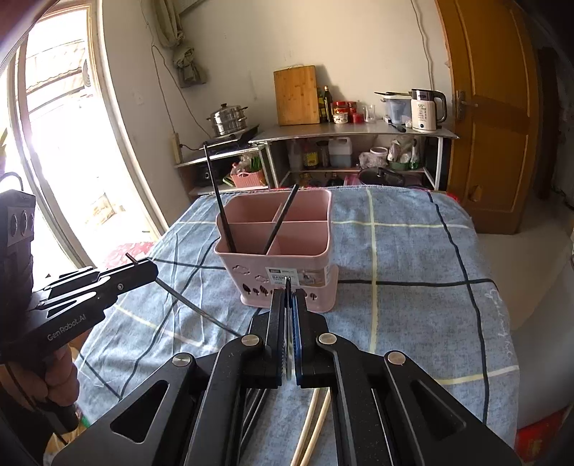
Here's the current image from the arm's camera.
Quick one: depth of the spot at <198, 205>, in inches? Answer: Its depth is about 26.4 inches.
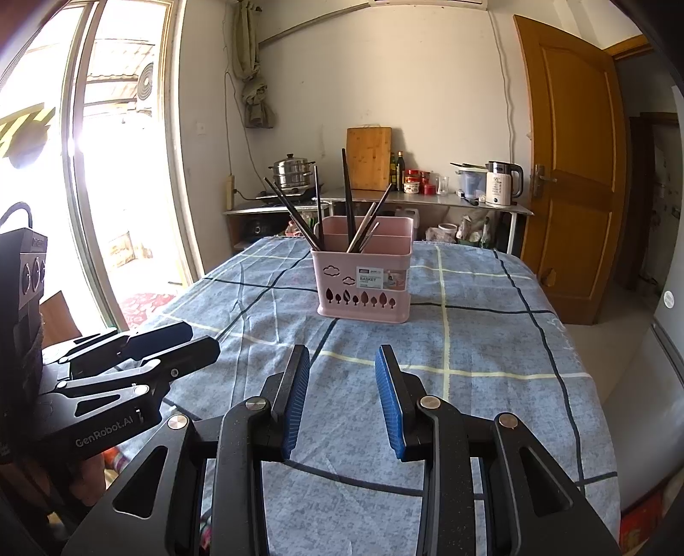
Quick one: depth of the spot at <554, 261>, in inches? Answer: Its depth is about 47.5 inches.
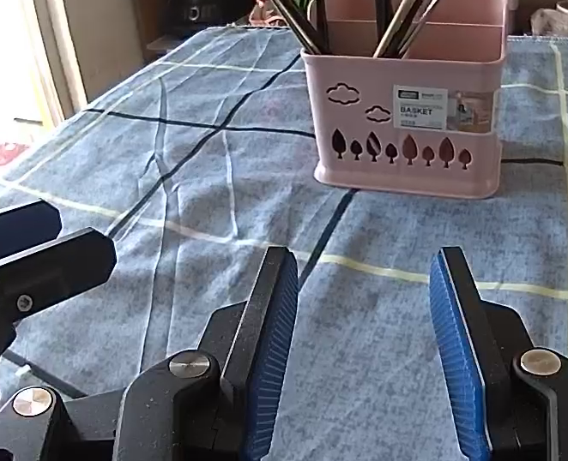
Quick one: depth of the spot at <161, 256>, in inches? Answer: Its depth is about 14.9 inches.
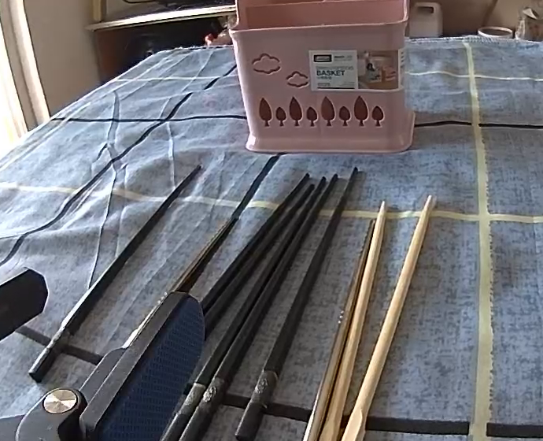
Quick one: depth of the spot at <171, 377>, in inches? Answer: Its depth is about 3.9 inches.
